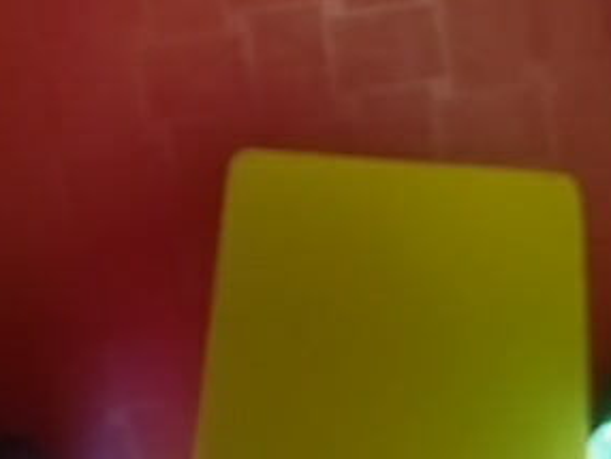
camera range to the surface at (494, 107):
61 mm
the block at (381, 455) camera range:
51 mm
the surface at (434, 227) distance from lens:
54 mm
the surface at (565, 317) depth estimate:
53 mm
estimated 3D distance, the block at (381, 455) to the surface at (494, 107):
31 mm
the surface at (597, 304) z distance from camera:
63 mm
camera depth of the surface at (607, 90):
61 mm
the surface at (223, 73) camera range:
61 mm
